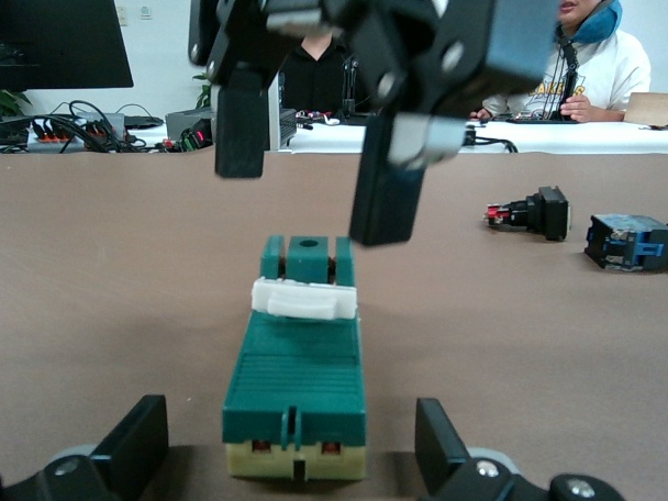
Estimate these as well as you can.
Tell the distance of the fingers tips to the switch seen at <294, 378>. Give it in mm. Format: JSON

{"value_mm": 37}

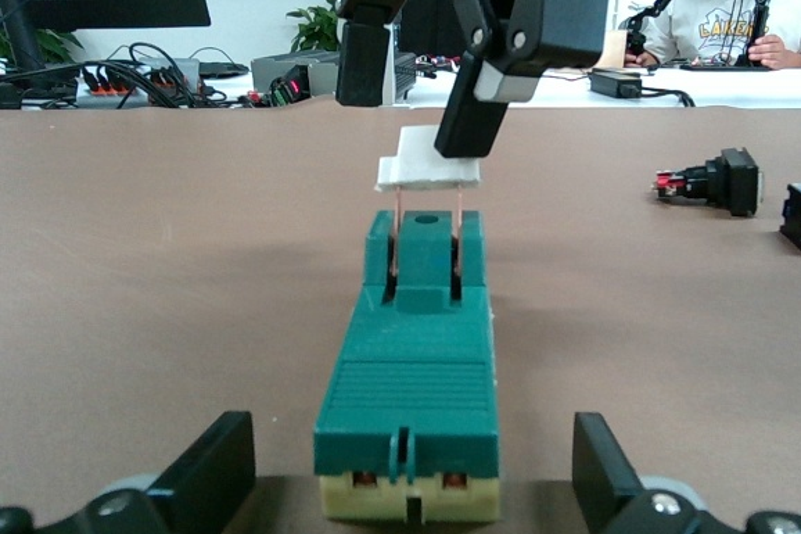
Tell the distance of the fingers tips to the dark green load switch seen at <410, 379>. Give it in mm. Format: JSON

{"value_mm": 37}

